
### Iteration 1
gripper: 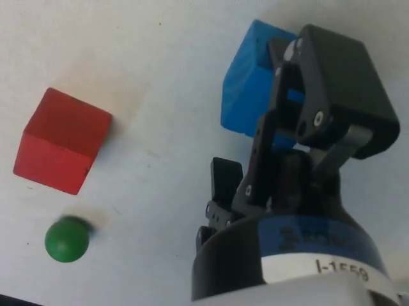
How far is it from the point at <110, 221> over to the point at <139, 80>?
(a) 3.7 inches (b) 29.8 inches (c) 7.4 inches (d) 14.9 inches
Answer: (c) 7.4 inches
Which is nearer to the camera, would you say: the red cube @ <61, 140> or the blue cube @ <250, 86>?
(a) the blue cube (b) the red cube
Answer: (a) the blue cube
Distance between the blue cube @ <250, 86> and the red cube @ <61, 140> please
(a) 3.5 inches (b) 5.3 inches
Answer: (b) 5.3 inches
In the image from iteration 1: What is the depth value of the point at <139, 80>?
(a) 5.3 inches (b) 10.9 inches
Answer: (b) 10.9 inches
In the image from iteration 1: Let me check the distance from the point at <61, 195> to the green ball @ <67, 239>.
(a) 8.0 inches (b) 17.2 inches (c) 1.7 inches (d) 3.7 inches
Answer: (c) 1.7 inches

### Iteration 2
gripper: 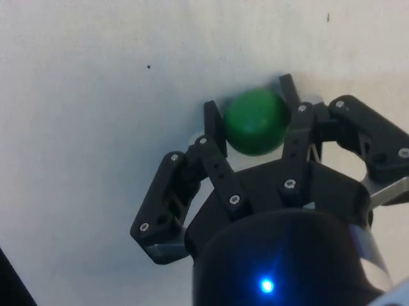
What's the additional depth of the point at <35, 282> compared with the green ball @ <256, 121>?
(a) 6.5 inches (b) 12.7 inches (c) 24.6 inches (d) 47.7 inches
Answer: (a) 6.5 inches
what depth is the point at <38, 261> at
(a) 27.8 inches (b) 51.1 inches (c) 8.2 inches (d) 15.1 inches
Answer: (d) 15.1 inches
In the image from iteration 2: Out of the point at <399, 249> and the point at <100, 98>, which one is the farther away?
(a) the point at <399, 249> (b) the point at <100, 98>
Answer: (a) the point at <399, 249>

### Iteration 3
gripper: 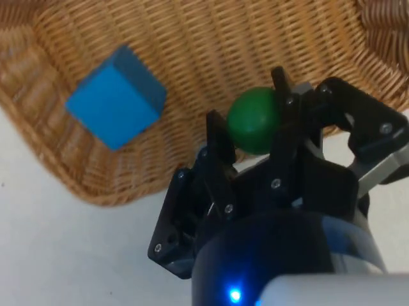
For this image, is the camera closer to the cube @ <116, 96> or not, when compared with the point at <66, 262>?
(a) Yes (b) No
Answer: (a) Yes
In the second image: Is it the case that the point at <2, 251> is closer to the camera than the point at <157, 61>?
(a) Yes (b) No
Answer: (b) No
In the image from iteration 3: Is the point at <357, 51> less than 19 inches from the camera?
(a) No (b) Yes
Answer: (b) Yes
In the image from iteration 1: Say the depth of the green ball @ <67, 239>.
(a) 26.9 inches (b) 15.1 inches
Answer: (b) 15.1 inches
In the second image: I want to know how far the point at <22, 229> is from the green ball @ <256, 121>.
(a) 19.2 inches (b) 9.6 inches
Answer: (b) 9.6 inches
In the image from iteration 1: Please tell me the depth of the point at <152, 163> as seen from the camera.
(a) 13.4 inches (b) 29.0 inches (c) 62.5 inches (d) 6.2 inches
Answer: (a) 13.4 inches
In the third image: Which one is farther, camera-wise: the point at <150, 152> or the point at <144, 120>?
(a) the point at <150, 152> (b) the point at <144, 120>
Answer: (a) the point at <150, 152>
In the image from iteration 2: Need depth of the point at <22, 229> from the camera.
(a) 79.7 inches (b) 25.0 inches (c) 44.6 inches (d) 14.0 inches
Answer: (d) 14.0 inches
